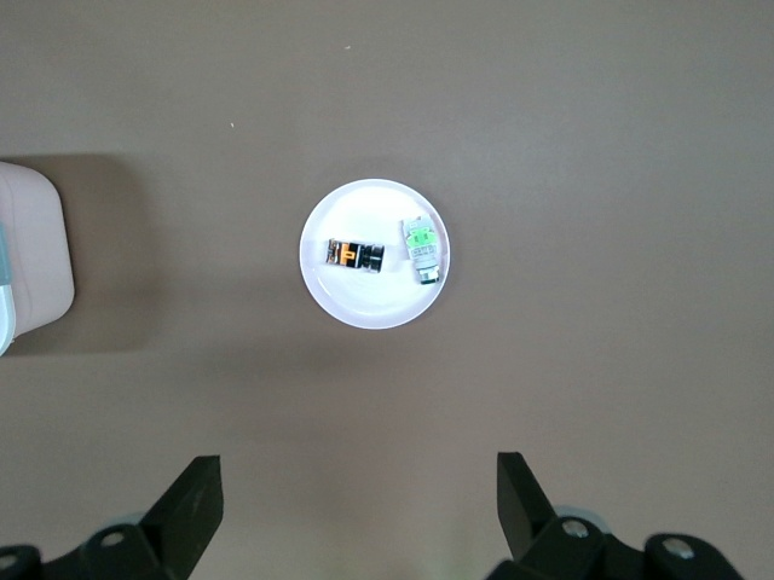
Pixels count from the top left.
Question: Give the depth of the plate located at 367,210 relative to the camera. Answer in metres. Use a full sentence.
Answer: The photo places the plate located at 367,210 at a depth of 0.579 m.

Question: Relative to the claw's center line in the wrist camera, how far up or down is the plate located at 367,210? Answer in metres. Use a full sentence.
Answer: The up/down move of the end effector in its own frame that lines it up with the plate located at 367,210 is 0.111 m up.

